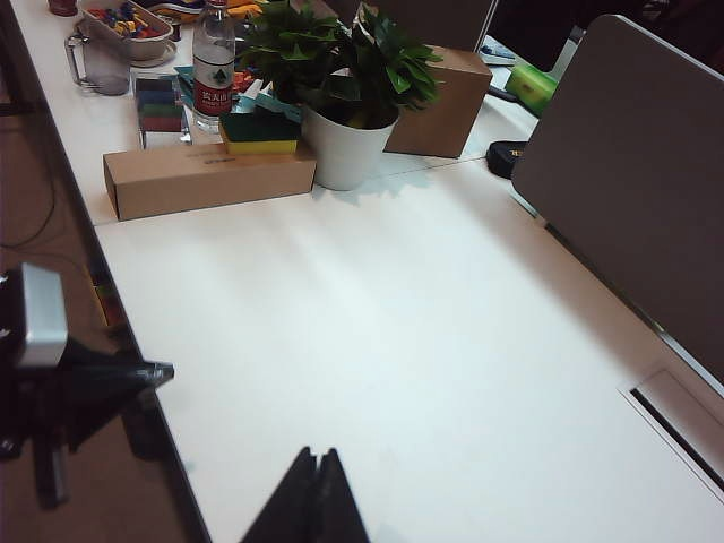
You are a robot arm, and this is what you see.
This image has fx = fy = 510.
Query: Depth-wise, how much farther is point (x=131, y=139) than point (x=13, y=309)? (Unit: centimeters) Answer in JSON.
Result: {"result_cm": 53.8}
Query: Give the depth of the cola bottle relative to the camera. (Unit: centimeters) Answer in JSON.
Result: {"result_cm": null}
